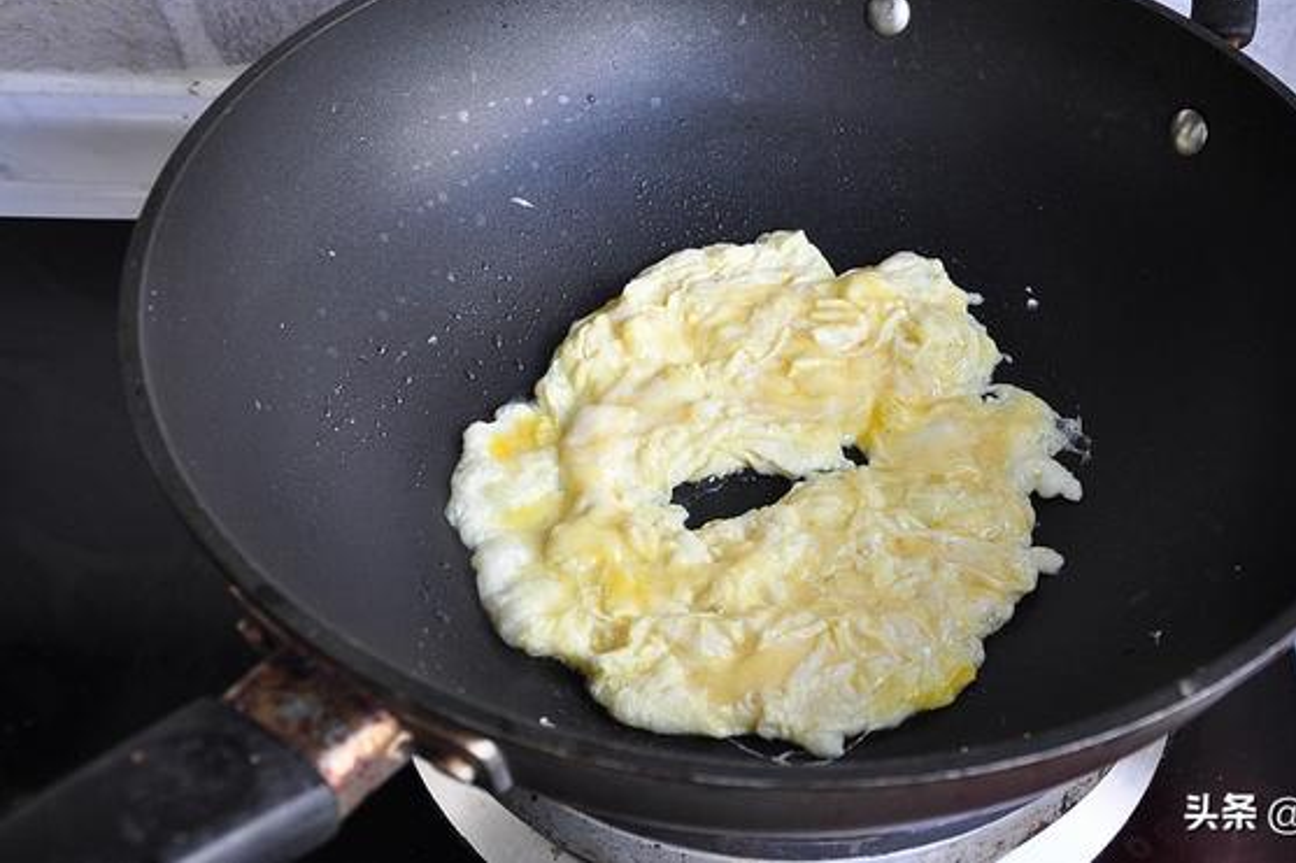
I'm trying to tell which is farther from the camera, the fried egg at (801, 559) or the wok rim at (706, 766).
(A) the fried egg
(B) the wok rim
(A)

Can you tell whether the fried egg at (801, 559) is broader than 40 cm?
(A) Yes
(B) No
(B)

